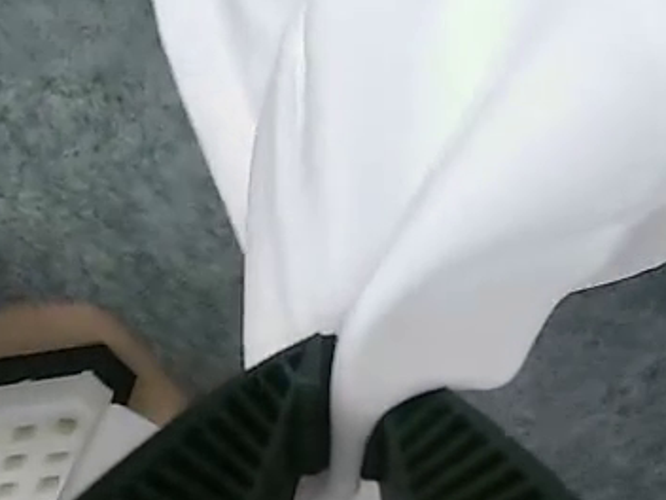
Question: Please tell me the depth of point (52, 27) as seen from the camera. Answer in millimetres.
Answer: 204 mm

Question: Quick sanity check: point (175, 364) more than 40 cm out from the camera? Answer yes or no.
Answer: no

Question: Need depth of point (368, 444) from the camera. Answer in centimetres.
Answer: 12.3 cm

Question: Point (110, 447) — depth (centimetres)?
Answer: 22.4 cm

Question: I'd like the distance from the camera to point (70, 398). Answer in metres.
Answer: 0.217 m

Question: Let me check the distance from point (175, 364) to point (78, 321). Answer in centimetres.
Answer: 2.7 cm

